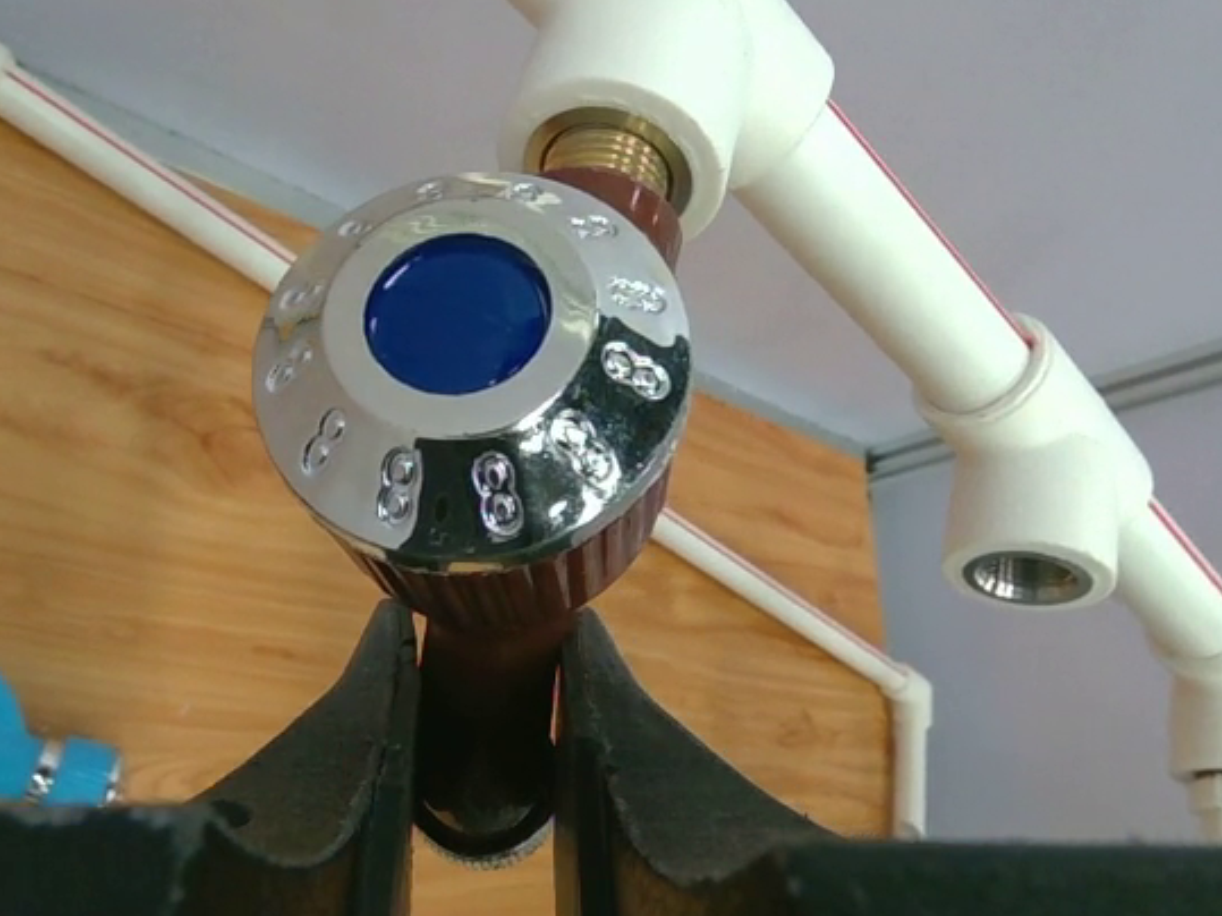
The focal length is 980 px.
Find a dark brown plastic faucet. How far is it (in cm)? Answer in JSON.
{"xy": [479, 409], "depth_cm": 9.0}
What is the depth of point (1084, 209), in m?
0.64
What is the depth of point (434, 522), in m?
0.09
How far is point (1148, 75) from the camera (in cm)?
52.7
